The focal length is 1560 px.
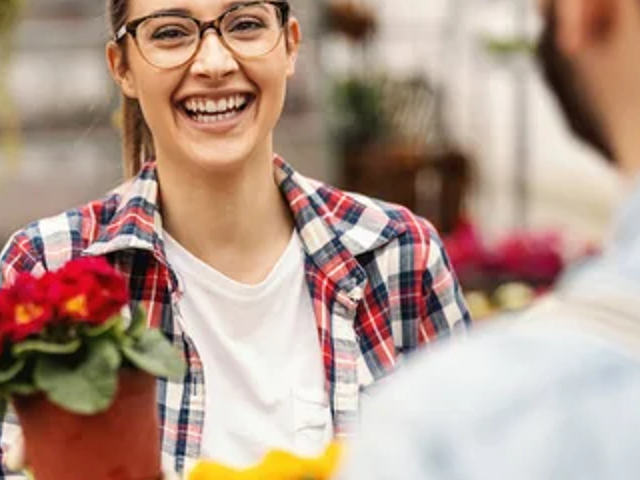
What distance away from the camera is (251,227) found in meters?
1.83

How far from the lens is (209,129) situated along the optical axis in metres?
1.78

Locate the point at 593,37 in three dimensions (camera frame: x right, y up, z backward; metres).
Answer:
(0.14, 0.10, -0.81)

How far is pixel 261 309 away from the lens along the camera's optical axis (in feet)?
5.79

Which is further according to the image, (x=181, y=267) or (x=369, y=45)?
(x=369, y=45)

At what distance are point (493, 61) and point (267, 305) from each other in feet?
30.4

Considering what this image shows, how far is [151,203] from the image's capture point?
179 cm

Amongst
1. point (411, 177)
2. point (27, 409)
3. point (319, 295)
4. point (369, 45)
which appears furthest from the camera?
point (369, 45)

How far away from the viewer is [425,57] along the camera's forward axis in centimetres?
1235

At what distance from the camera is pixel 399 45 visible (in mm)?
13174

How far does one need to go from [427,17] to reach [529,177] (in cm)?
161

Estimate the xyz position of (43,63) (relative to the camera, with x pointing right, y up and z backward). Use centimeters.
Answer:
(-171, 109, -957)

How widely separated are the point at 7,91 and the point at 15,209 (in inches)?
28.5

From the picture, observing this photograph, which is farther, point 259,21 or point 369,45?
point 369,45

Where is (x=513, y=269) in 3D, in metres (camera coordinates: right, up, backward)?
(0.75, -0.11, -6.14)

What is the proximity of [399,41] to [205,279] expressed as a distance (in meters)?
11.1

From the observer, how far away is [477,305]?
556 centimetres

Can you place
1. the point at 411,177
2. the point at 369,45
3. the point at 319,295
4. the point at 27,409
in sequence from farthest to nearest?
the point at 369,45 > the point at 411,177 > the point at 319,295 > the point at 27,409

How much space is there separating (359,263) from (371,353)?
4.2 inches

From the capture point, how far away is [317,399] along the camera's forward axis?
5.57ft

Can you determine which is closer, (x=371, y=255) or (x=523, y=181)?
(x=371, y=255)

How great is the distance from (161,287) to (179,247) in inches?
3.1

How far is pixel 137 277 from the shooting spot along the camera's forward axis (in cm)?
175
